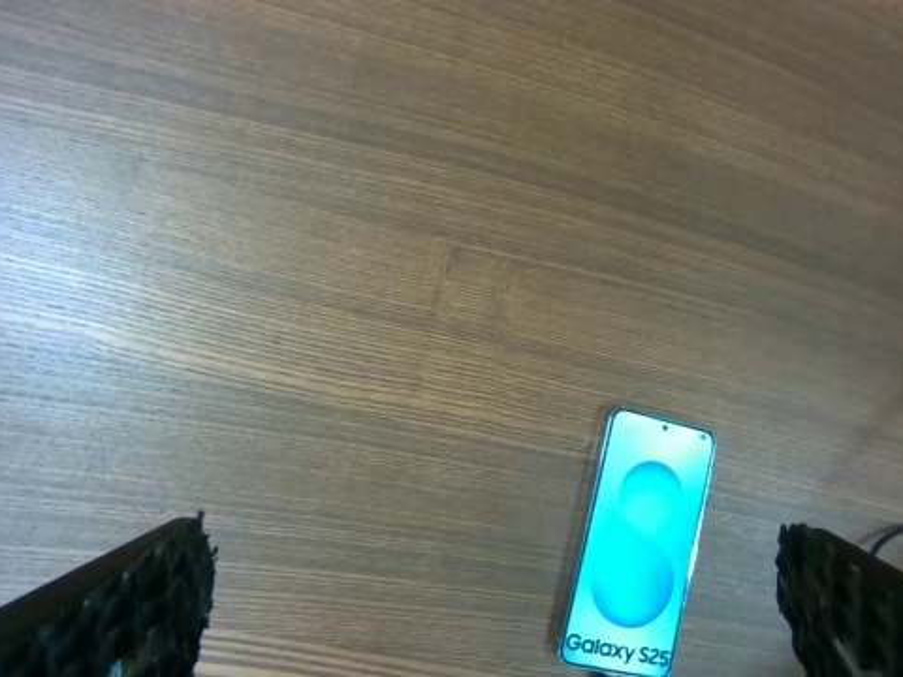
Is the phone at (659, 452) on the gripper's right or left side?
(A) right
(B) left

(A) right

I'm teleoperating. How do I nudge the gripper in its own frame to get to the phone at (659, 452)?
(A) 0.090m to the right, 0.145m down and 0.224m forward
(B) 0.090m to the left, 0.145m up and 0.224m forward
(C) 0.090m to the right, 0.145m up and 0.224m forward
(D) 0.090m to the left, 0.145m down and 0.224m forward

(A) 0.090m to the right, 0.145m down and 0.224m forward

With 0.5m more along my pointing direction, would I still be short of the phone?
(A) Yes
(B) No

(B) No

